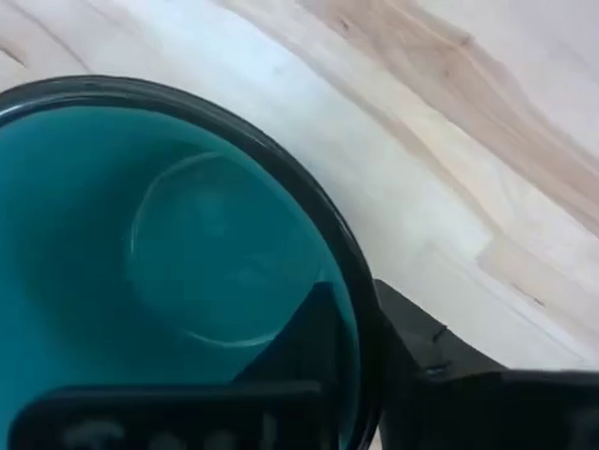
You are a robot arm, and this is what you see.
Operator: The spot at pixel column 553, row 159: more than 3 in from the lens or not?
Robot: yes
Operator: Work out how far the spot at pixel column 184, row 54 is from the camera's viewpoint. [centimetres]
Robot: 16.3 cm
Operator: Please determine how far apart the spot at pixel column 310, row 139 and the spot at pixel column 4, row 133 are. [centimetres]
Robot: 10.7 cm
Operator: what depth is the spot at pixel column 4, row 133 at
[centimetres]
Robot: 9.1 cm
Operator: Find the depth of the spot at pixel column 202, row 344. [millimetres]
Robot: 146 mm
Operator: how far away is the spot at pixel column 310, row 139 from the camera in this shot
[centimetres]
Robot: 17.0 cm
